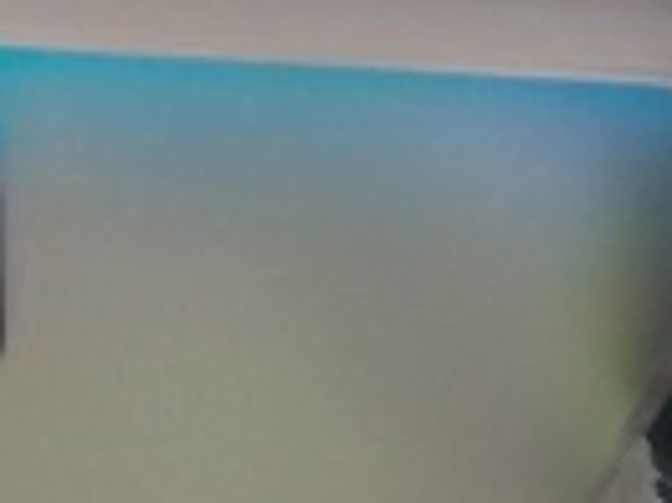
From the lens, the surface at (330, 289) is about 77 mm away.
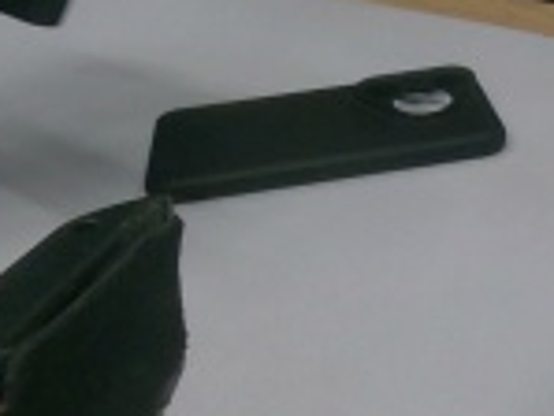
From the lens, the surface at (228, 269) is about 322 mm away.
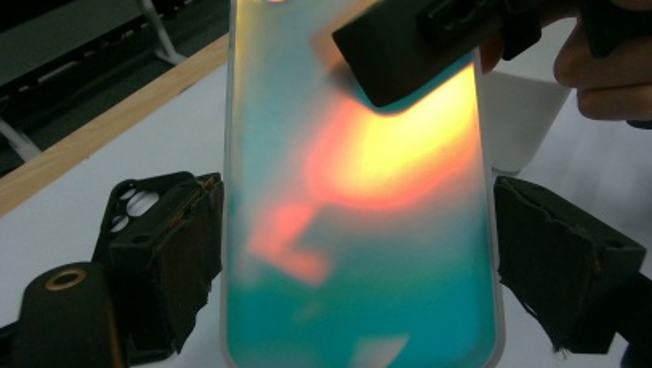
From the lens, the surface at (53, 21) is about 1340 mm away.
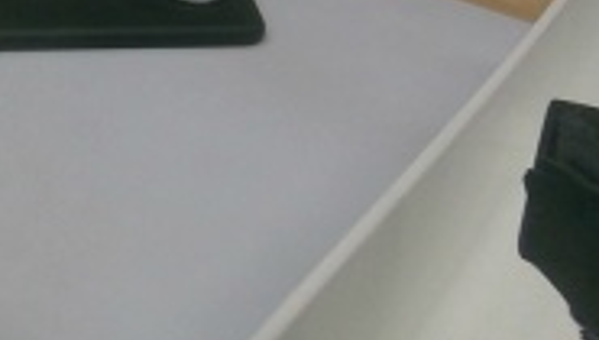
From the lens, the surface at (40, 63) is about 325 mm away.
